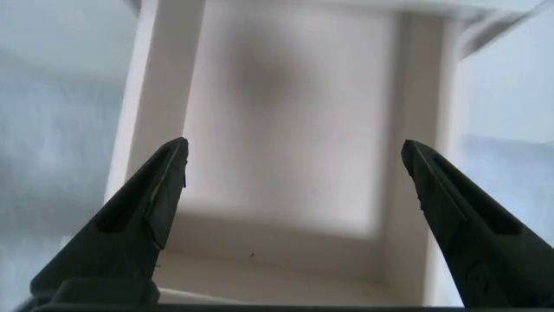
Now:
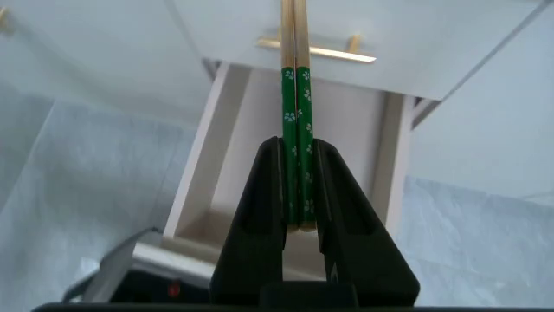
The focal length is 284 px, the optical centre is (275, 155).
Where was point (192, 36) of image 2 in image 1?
out of view
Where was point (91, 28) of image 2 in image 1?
out of view
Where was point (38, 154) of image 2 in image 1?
out of view
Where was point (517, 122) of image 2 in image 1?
out of view
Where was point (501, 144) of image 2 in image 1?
out of view
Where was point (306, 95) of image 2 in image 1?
moved
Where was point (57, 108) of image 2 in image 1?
out of view
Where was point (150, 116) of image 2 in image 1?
[84, 85]
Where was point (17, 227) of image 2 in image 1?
out of view
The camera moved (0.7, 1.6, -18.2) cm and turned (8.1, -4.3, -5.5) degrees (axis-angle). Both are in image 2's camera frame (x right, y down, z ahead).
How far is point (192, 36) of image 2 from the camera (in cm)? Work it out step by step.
Match in image 1: out of view, so can't triangulate
Depth by eye: about 43.8 cm
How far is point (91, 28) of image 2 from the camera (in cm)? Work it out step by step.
Match in image 1: out of view, so can't triangulate
Depth by eye: about 48.1 cm
